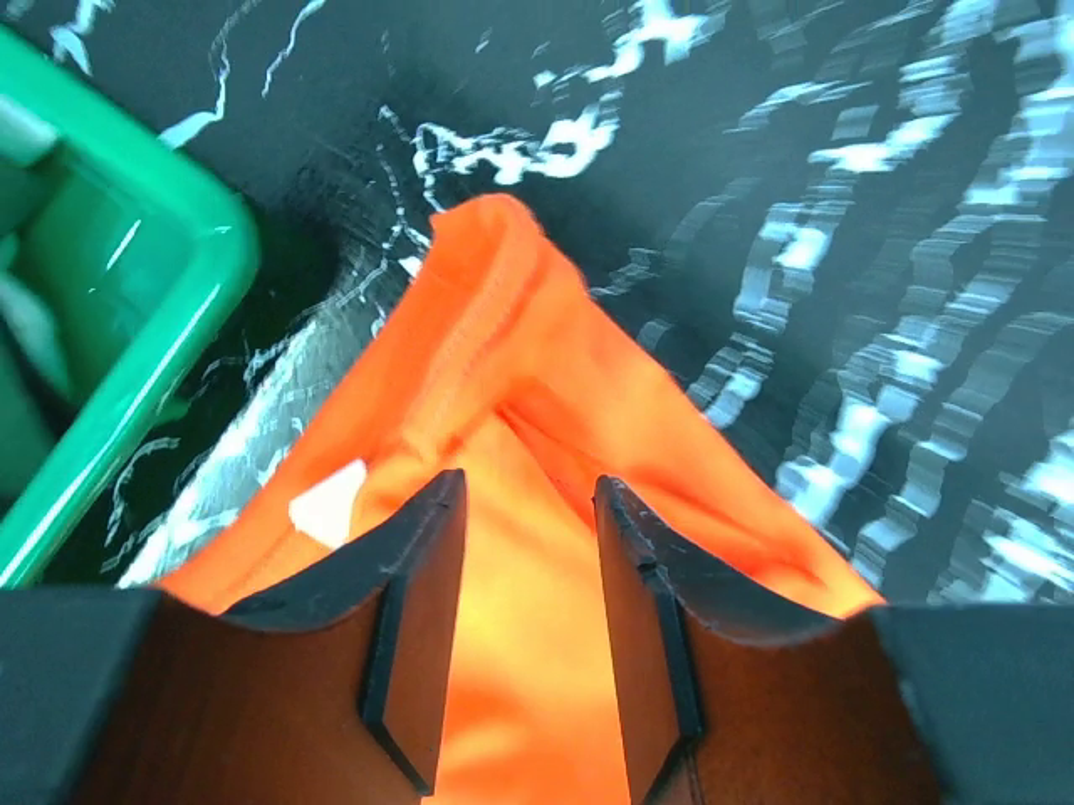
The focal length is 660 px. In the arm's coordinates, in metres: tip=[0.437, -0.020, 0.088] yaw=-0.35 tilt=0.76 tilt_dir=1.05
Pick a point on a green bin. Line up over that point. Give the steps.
Green bin: at (140, 247)
Where the gripper would land: (499, 444)
Error right in the image ≈ -0.109 m
Error up in the image ≈ 0.060 m
Image right, in the arm's axes = (cos(yaw), sin(yaw)) = (cos(-0.35), sin(-0.35)) = (0.939, -0.343)
Image up, in the arm's axes = (-sin(yaw), cos(yaw)) = (0.343, 0.939)
Move = error right × image right + error up × image up = -0.109 × (0.939, -0.343) + 0.060 × (0.343, 0.939) = (-0.082, 0.094) m
Goal = tip + move = (0.437, -0.020) + (-0.082, 0.094) = (0.355, 0.074) m
Distance to move = √((-0.082)² + 0.094²) = 0.125 m
Lined up before moving (within 0.02 m)? 0.125 ≥ 0.02, so no
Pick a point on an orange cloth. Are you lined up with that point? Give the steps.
Orange cloth: at (497, 376)
Where the gripper would land: (499, 444)
Error right in the image ≈ -0.002 m
Error up in the image ≈ 0.022 m
Image right, in the arm's axes = (cos(yaw), sin(yaw)) = (cos(-0.35), sin(-0.35)) = (0.939, -0.343)
Image up, in the arm's axes = (-sin(yaw), cos(yaw)) = (0.343, 0.939)
Move = error right × image right + error up × image up = -0.002 × (0.939, -0.343) + 0.022 × (0.343, 0.939) = (0.006, 0.021) m
Goal = tip + move = (0.437, -0.020) + (0.006, 0.021) = (0.443, 0.001) m
Distance to move = √(0.006² + 0.021²) = 0.022 m
Lined up (within 0.02 m)? 0.022 ≥ 0.02, so no
